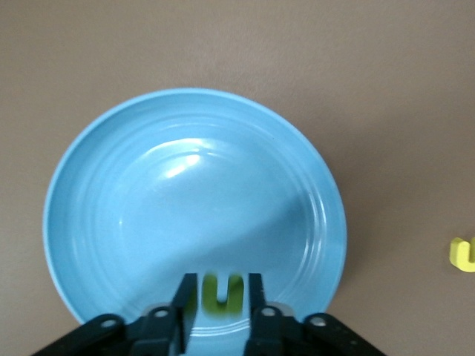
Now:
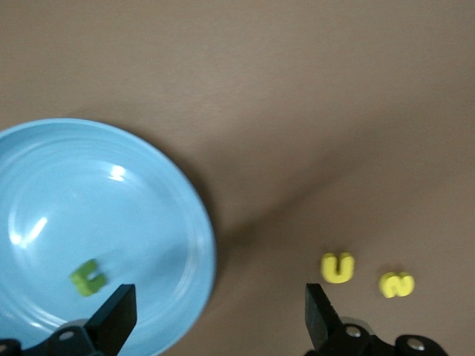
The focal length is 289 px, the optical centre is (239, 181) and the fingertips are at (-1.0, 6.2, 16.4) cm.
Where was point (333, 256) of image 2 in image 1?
[465, 241]
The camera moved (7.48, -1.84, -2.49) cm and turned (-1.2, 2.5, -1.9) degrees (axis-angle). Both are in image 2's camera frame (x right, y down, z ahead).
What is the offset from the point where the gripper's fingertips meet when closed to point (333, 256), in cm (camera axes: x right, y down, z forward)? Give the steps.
In image 1: (465, 241)
Lens distortion: small
With the camera's turn undone = (465, 241) rotated by (1.2, -2.5, 1.9) degrees = (443, 240)
Disparity in x = 443 - 333 = 110 px
Pixels from centre = 443 - 239 = 204 px
Depth = (focal length · move right - pixels from centre · move ahead) / disparity = (289 · 7.48 - 204 · (-2.49)) / 110 = (2161.72 - (-507.96)) / 110 = 2669.68 / 110 = 24.3 cm
Right of the camera = (x - centre x) · depth / focal length = (333 - 239) · 24.3 / 289 = 7.9 cm
Down from the camera = (y - centre y) · depth / focal length = (256 - 181) · 24.3 / 289 = 6.3 cm
From the fingertips = (right, down, depth) - fingertips = (7.9, 6.3, 24.3) - (-1.0, 6.2, 16.4) = (8.9, 0.1, 7.9) cm
Would closing now pinch that exact spot? no
